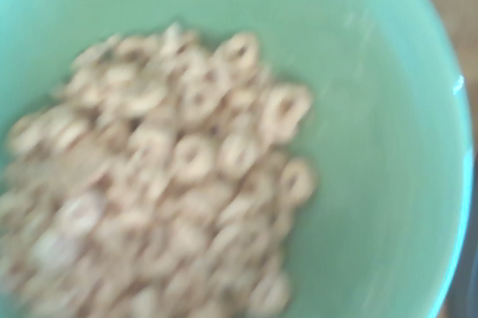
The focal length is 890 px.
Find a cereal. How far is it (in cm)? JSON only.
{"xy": [141, 220], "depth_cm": 26.7}
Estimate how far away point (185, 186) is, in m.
0.273
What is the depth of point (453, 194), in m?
0.219
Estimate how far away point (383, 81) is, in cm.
23.7
